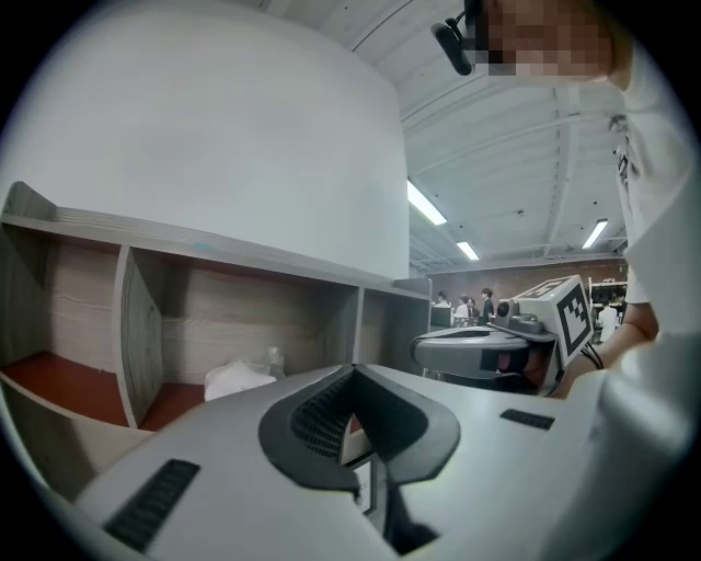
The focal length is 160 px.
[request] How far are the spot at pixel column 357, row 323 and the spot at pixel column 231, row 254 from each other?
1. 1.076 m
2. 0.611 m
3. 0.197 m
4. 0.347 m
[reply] 3
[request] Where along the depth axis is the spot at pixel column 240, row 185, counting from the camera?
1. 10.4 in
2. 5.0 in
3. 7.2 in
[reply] 1
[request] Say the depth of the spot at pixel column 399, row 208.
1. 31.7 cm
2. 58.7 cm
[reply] 2
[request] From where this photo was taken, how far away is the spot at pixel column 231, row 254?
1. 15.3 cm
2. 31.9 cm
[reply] 1
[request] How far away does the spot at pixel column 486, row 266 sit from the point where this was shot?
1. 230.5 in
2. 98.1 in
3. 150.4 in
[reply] 3
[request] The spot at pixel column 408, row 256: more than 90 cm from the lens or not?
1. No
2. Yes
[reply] 1
